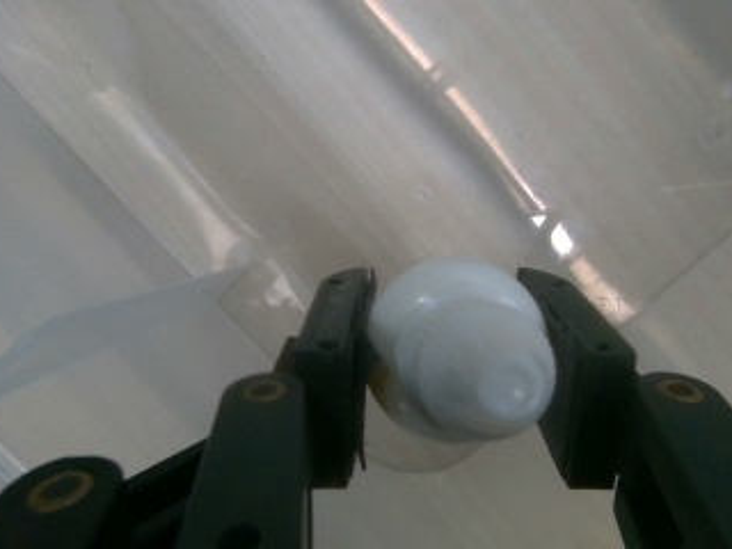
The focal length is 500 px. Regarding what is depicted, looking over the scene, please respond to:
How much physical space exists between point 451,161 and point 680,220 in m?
0.073

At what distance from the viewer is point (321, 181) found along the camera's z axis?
15.1 centimetres

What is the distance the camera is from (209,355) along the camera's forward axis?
16.0cm

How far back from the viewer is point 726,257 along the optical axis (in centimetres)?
14.8

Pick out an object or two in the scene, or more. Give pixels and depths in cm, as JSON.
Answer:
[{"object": "small white rounded bottle", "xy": [465, 353], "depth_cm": 6.9}]

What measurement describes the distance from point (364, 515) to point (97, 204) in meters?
0.130

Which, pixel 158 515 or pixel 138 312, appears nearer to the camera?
pixel 158 515

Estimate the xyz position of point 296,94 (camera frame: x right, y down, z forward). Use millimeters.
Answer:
(-20, -53, 148)

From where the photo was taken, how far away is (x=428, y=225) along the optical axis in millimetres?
151

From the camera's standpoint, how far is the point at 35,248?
0.158 metres

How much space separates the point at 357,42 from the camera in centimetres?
14.6

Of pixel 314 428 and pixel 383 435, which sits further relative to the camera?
pixel 383 435

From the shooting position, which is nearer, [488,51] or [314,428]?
[314,428]

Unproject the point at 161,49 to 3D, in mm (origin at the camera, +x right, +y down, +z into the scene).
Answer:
(-60, -66, 149)

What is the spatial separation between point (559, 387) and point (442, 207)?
0.269ft

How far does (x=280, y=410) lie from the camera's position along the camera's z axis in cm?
6.6

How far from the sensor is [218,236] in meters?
0.155
